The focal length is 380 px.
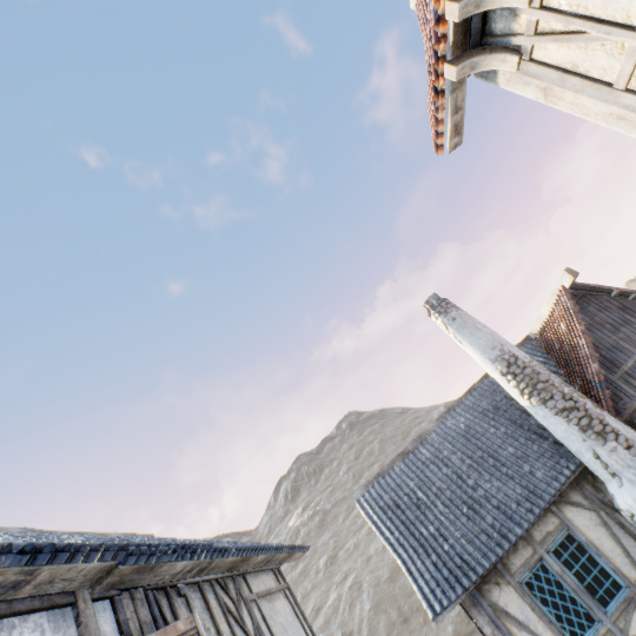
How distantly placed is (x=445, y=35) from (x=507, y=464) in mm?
9331

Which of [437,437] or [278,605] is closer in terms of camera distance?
[278,605]

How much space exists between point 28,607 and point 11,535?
1.58 meters

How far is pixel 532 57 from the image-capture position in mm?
3309

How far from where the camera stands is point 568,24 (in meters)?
2.86

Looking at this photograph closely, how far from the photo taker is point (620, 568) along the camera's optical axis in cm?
768

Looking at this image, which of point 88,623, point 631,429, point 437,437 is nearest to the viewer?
point 88,623

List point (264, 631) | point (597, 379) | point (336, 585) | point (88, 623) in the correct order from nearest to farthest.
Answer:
point (88, 623) < point (264, 631) < point (597, 379) < point (336, 585)

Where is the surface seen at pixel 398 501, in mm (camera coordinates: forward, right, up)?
(10284, 2182, -4834)

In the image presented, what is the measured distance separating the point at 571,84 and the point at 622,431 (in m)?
7.49

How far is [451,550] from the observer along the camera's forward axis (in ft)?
27.6

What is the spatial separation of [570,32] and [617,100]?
2.27ft

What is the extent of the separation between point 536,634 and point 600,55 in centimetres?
963

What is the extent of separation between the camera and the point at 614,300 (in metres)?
9.48

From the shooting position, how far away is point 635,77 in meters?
2.78

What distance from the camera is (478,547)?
26.8ft

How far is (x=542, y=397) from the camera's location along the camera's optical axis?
332 inches

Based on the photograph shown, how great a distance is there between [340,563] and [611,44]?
2556 inches

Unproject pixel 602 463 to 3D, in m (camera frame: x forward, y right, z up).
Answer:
(7.71, 5.86, -2.96)

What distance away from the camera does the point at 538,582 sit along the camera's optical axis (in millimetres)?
7865

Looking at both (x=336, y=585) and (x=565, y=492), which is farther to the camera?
(x=336, y=585)

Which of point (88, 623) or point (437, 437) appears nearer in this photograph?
point (88, 623)

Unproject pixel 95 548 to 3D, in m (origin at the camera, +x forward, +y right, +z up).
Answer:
(3.46, -1.90, -1.97)
